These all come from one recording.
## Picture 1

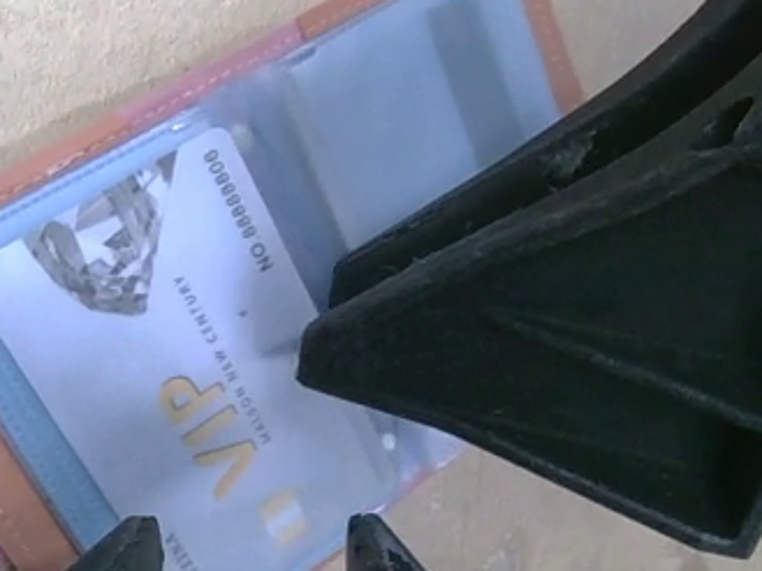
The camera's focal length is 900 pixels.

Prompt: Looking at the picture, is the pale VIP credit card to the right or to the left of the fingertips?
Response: left

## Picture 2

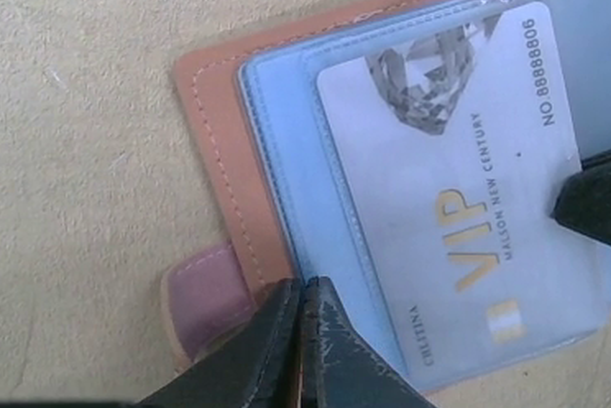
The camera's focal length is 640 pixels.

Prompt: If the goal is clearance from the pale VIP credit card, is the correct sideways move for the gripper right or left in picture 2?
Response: left

